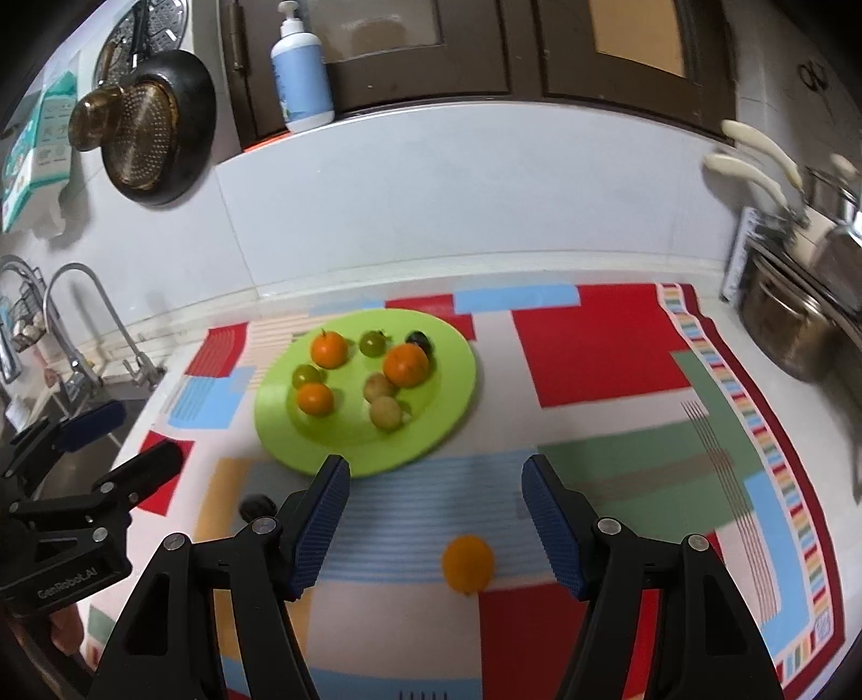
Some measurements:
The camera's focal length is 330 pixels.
Does the orange fruit at (405, 363) have a width larger than 50mm? Yes or no? Answer: no
In camera-relative terms, what left/right, up/down and forward/back movement carries the green plate at (300, 441) to the position of the orange fruit at (405, 363)? [millimetres] Positive means right and down and forward. Answer: (89, -67, 25)
